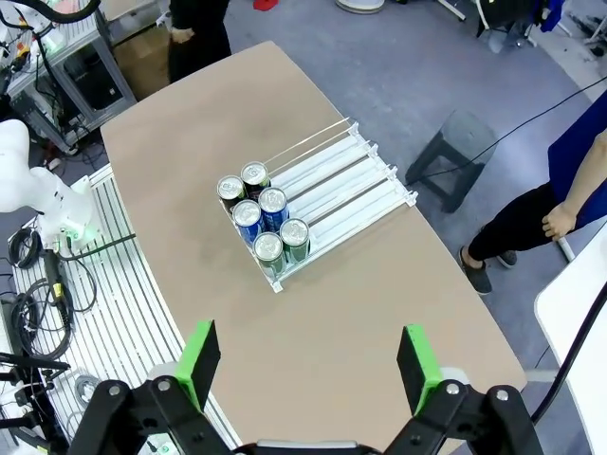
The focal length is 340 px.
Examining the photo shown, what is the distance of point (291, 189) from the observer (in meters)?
0.775

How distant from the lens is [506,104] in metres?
1.990

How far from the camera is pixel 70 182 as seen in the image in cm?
179.3

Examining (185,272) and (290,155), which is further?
(290,155)

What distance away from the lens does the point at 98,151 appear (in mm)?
1859

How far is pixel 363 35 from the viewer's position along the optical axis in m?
2.139

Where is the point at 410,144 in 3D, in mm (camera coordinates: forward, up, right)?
(1859, 524, 622)

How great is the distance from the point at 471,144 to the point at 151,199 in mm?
1313

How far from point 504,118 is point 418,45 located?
0.812m

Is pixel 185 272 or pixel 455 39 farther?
pixel 455 39

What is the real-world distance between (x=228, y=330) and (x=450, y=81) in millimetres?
2176

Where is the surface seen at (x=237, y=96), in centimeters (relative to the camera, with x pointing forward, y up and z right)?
(87.7, 38.3, -17.9)

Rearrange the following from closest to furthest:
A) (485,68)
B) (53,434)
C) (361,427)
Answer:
1. (361,427)
2. (53,434)
3. (485,68)

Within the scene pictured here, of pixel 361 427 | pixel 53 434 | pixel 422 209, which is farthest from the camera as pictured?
pixel 422 209

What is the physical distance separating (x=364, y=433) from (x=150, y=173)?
0.785m

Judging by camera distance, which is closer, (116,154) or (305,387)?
(305,387)

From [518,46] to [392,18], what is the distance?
1175 mm

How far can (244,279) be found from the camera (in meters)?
0.713

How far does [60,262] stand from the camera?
855mm

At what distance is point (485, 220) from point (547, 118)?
114.6 centimetres

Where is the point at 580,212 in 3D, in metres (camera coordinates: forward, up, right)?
(0.772, 0.067, 0.827)

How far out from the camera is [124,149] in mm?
833

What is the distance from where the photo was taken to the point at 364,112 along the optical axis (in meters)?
1.923
